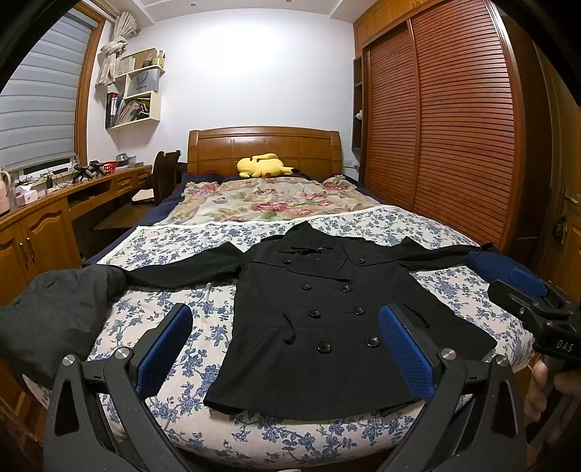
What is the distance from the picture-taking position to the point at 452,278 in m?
0.534

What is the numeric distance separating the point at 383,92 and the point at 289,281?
165.6 centimetres

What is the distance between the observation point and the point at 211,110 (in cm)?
180.0

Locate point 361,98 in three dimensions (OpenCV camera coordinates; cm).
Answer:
(74.8, -144.4, 178.7)

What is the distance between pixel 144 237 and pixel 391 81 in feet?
5.931

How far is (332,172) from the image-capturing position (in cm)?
206.2

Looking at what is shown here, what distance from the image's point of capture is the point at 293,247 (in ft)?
2.276

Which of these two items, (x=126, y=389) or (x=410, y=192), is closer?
(x=126, y=389)

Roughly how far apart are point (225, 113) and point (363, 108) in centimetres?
127.0

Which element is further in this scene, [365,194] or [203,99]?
[203,99]

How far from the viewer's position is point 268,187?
5.324 feet

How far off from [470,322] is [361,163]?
5.679ft

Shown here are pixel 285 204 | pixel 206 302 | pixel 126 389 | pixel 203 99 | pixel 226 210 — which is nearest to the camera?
pixel 126 389

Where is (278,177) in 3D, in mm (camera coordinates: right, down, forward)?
(-58, -570, 1828)

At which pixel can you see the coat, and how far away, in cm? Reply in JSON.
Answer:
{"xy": [327, 320], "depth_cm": 40.9}

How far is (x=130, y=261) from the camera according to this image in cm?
60.4

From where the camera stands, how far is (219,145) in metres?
1.868

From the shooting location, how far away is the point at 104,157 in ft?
5.015
